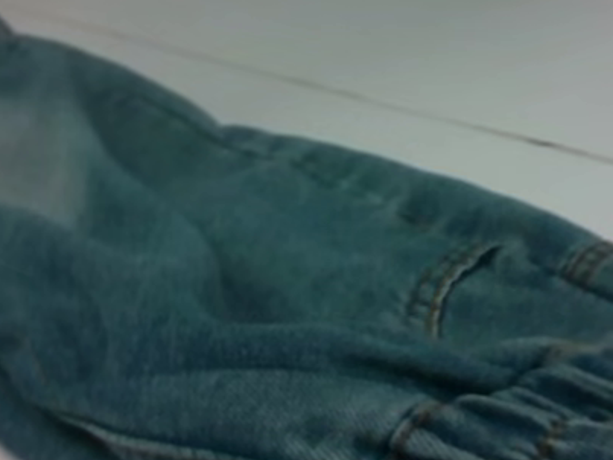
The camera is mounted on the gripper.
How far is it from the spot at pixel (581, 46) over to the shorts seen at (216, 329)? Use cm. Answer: 40 centimetres
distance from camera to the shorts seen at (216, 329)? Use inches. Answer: 10 inches
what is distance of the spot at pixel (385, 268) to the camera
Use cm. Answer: 30 centimetres
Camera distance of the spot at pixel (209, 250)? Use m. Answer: 0.30 metres
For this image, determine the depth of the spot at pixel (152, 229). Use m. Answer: 0.31 metres
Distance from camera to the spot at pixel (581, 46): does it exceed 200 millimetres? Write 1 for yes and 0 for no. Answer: 1
